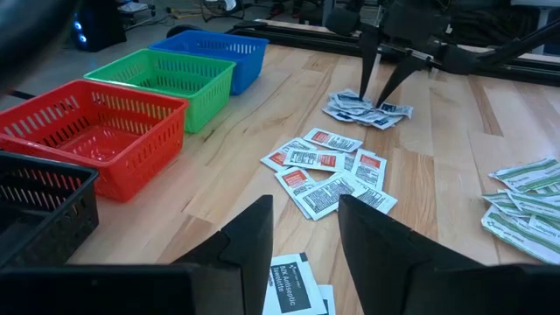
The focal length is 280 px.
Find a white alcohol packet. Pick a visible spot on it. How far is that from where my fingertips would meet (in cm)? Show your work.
Where the fingertips would meet: pixel (308, 209), depth ~ 11.0 cm
White alcohol packet: pixel (319, 136), depth ~ 34.4 cm
Ahead = object depth - fingertip depth = 34.4 - 11.0 = 23.4 cm
Right of the fingertips ~ 3.6 cm
Down from the fingertips ~ -4.7 cm
Distance = sqrt(ahead**2 + right**2 + down**2) = sqrt(23.4**2 + 3.6**2 + (-4.7)**2) = 24.1 cm
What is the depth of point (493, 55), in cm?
49.7
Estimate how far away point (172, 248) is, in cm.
22.2
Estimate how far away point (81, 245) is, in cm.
22.1
